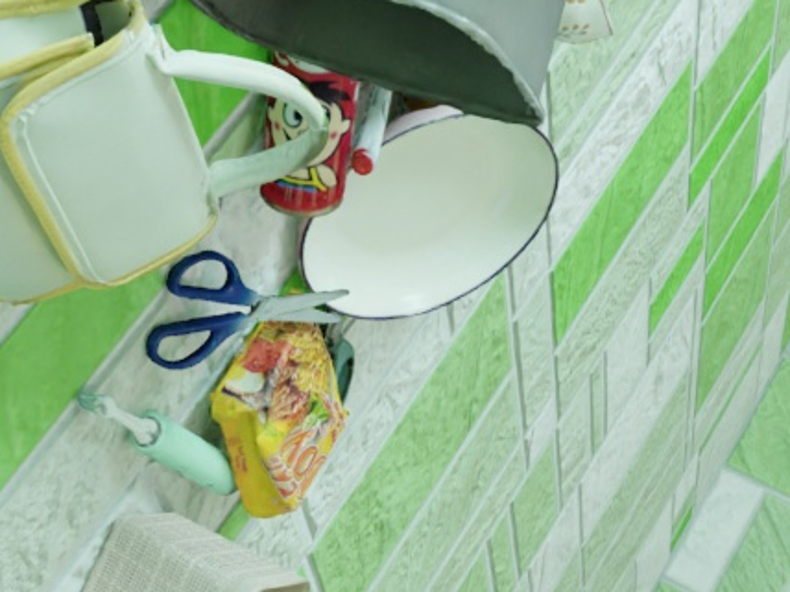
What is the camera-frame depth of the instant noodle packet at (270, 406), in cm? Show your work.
Edge pixels: (278, 319), (278, 516)
Physical size across the view: about 13.3 cm
Size in the image = 516 - 319 = 197 px
Focal length: about 1690 px
Distance = focal length * physical size / size in the image = 1690 * 13.3 / 197 = 114.1 cm
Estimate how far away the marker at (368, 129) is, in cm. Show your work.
Edge pixels: (377, 84), (363, 175)
Physical size across the view: about 5.8 cm
Size in the image = sqrt((377 - 363)^2 + (175 - 84)^2) = 92 px
Distance = focal length * physical size / size in the image = 1690 * 5.8 / 92 = 106.5 cm
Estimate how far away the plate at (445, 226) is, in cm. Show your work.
Edge pixels: (514, 123), (352, 317)
Physical size across the view: about 17.2 cm
Size in the image = sqrt((514 - 352)^2 + (317 - 123)^2) = 253 px
Distance = focal length * physical size / size in the image = 1690 * 17.2 / 253 = 114.9 cm
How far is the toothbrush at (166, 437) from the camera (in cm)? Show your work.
Edge pixels: (79, 394), (235, 485)
Physical size across the view: about 11.3 cm
Size in the image = sqrt((235 - 79)^2 + (485 - 394)^2) = 181 px
Distance = focal length * physical size / size in the image = 1690 * 11.3 / 181 = 105.5 cm
